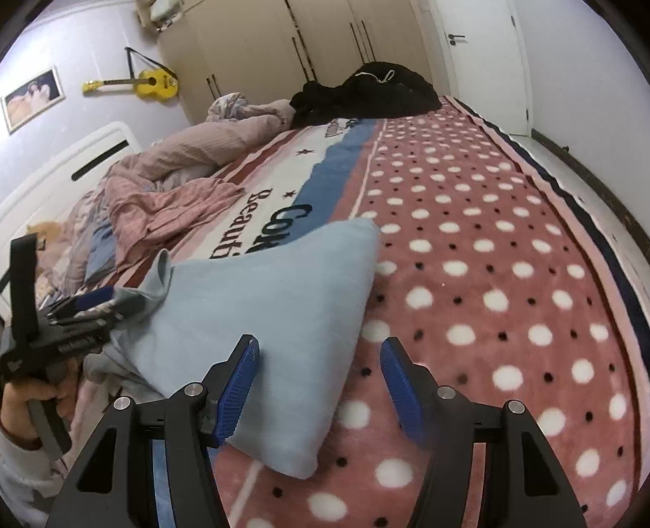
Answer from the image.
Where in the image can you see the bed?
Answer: (x=510, y=250)
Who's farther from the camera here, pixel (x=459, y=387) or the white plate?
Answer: not found
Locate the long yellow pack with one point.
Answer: can't see any long yellow pack
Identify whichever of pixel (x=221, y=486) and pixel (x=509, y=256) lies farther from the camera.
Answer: pixel (x=509, y=256)
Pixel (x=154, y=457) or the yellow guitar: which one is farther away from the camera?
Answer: the yellow guitar
